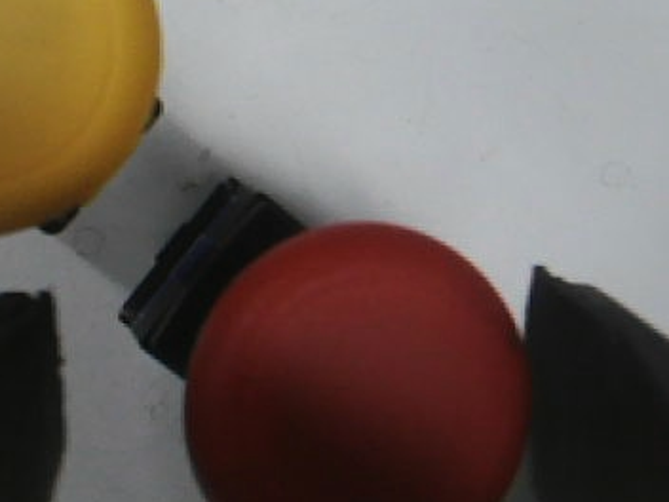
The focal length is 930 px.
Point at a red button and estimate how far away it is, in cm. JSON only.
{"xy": [358, 415], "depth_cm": 9.8}
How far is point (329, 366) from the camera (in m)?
0.098
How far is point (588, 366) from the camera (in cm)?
10.6
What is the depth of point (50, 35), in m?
0.092
